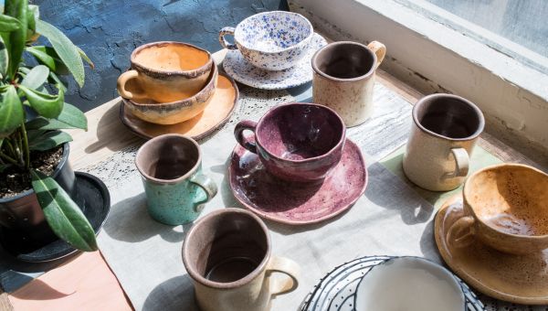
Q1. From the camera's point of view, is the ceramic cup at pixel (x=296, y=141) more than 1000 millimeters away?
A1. No.

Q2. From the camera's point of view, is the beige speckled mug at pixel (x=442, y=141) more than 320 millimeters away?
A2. Yes.

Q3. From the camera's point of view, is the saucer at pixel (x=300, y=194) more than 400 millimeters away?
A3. Yes.

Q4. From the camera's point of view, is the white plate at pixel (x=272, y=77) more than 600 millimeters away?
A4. Yes.

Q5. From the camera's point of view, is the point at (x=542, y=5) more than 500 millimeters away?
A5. Yes.

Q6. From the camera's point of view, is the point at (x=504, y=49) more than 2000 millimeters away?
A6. No.

